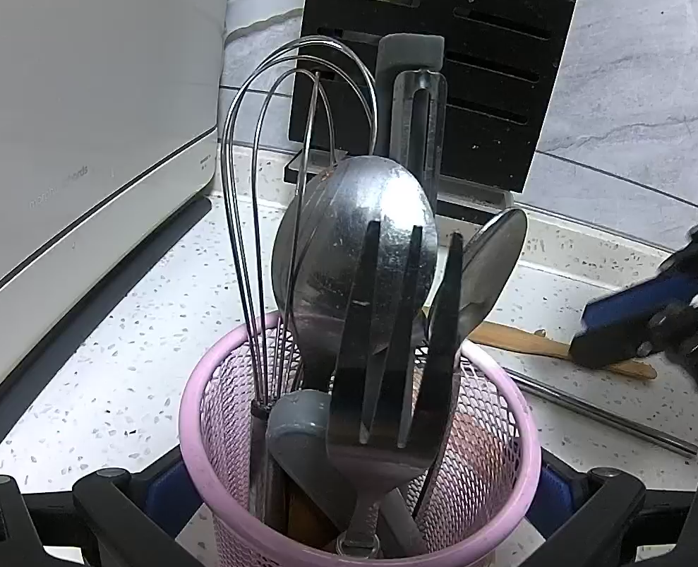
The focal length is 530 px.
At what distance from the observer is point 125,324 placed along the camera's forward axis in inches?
11.56

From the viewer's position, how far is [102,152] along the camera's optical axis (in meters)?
0.262

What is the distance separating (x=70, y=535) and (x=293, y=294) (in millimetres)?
79

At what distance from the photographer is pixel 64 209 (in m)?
0.241

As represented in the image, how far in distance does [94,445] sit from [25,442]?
0.120 feet

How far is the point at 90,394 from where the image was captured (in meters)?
0.245

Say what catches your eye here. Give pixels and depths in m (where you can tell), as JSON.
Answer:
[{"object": "pink mesh holder", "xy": [240, 415]}, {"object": "black slotted turner", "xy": [397, 344]}, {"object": "big steel ladle", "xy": [355, 246]}, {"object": "smaller spoon", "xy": [492, 260]}, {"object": "black knife block", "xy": [447, 6], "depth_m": 0.294}, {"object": "speckled counter", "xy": [136, 344], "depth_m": 0.280}]

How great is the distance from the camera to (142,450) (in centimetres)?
22.3

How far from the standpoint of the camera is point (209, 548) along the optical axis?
0.184m

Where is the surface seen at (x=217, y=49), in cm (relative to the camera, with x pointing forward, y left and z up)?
(35.9, 9.7, 17.6)

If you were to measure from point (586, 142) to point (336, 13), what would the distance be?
20.9 cm

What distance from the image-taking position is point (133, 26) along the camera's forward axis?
0.817ft

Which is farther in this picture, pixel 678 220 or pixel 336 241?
pixel 678 220

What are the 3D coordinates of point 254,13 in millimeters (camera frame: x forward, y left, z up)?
(362, 71, 206)

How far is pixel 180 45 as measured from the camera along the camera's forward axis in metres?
0.306

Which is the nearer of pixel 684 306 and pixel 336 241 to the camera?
pixel 336 241

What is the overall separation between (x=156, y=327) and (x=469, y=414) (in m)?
0.208

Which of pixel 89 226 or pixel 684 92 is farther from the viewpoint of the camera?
pixel 684 92
